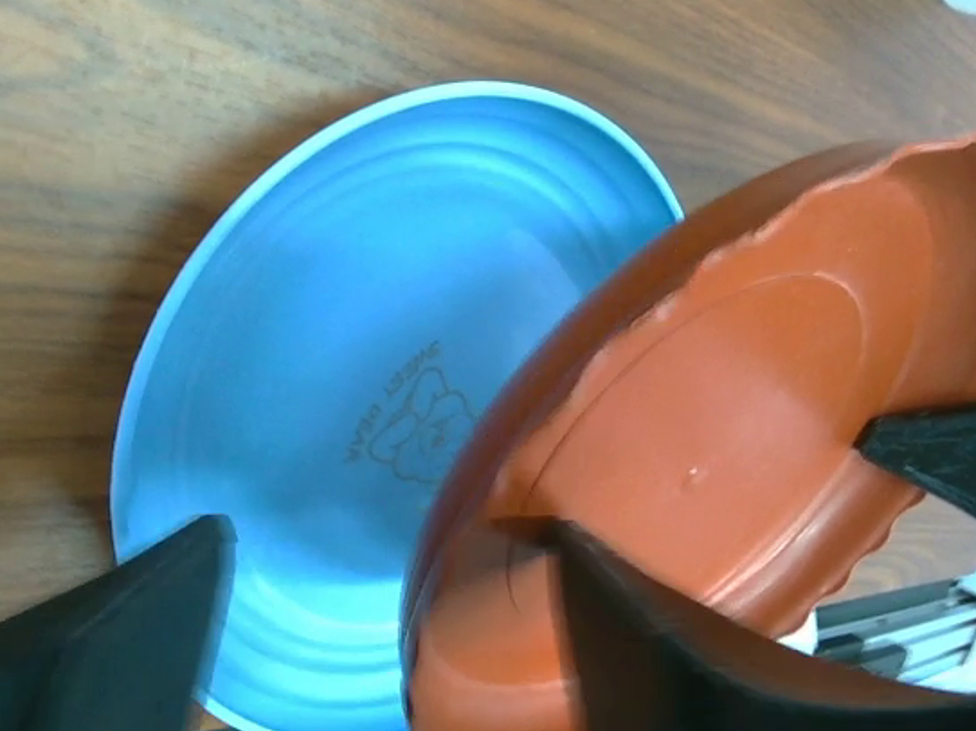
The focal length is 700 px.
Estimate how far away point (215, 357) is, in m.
0.171
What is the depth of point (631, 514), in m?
0.159
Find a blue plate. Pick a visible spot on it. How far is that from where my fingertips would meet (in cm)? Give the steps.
Where the fingertips would meet: at (388, 534), depth ~ 14.8 cm
Blue plate: at (334, 339), depth ~ 19.1 cm
Ahead = object depth - fingertip depth = 19.1 - 14.8 = 4.3 cm
Right of the fingertips ~ -1.7 cm
Down from the fingertips ~ -4.6 cm
Total distance = sqrt(ahead**2 + right**2 + down**2) = sqrt(4.3**2 + (-1.7)**2 + (-4.6)**2) = 6.5 cm
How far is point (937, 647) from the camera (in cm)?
62.9
